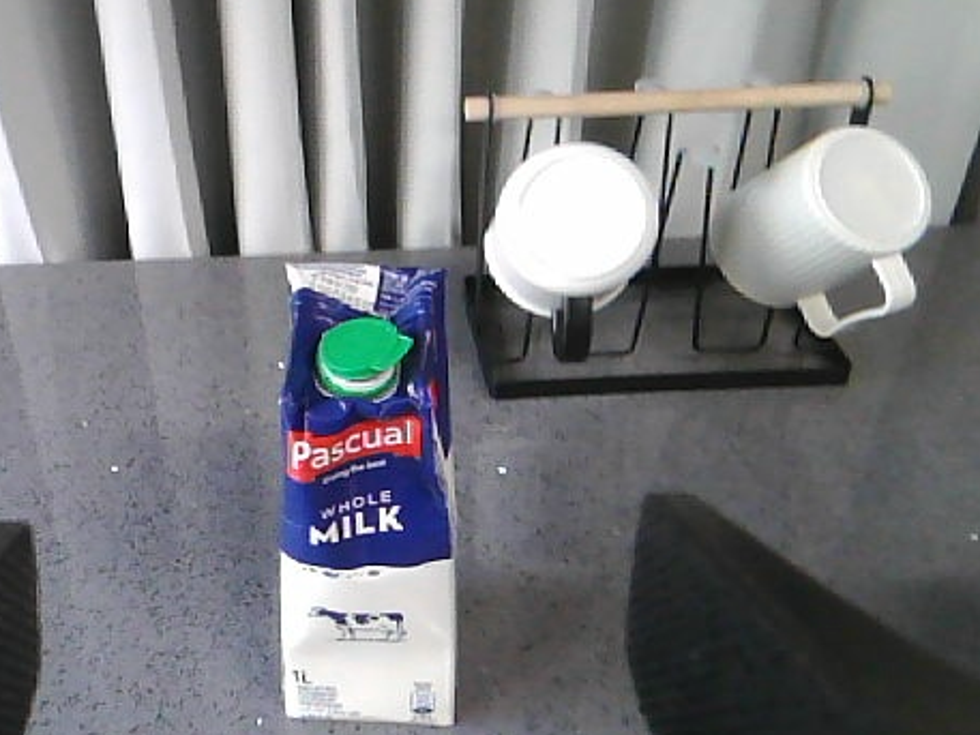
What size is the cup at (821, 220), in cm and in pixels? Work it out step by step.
True span ≈ 10.2 cm
Endpoints: (783, 161), (884, 315)
Span in pixels = √((884 − 783)² + (315 − 161)²) = 184 px
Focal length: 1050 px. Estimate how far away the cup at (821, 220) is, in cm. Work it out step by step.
Distance = focal length × true span ÷ span in pixels = 1050 × 10.2 ÷ 184 = 58.2 cm
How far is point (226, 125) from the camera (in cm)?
79.8
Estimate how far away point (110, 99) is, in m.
0.759
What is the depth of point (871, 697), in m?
0.073
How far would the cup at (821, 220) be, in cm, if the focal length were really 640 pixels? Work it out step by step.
Distance = focal length × true span ÷ span in pixels = 640 × 10.2 ÷ 184 = 35.5 cm
